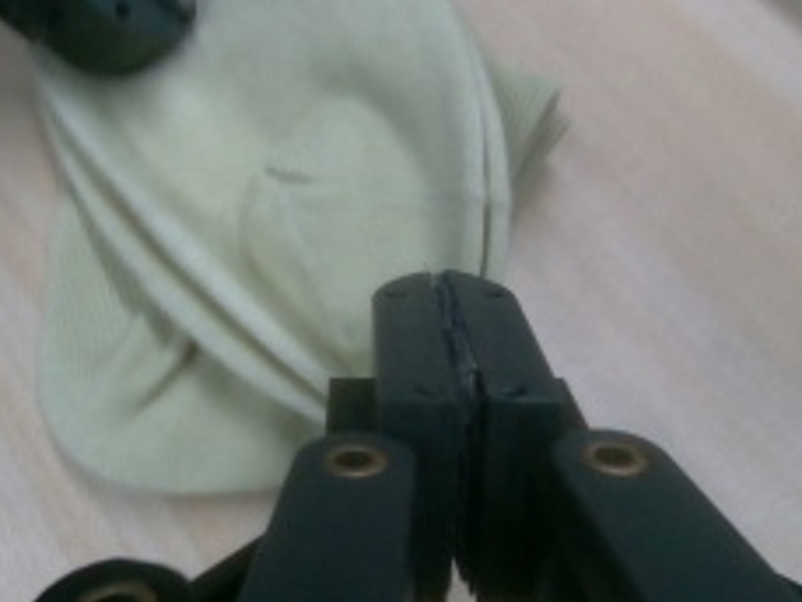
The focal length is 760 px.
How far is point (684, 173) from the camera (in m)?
0.145
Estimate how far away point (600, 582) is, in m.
0.058
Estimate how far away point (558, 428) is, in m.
0.074
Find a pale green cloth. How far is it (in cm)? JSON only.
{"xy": [292, 169], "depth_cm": 11.7}
